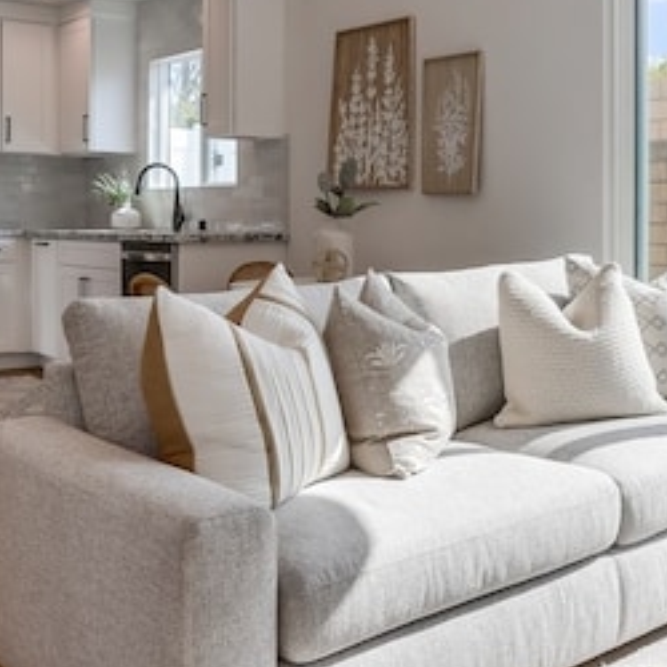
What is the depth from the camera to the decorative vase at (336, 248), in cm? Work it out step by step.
Edges: (333, 221), (333, 282)
Actual size parallel to the image plane ≈ 29.3 cm
Size in pixels = 282 - 221 = 61 px
Focal length ≈ 1020 px
Distance from the camera = focal length · actual size / size in pixels = 1020 · 29.3 / 61 = 489.9 cm
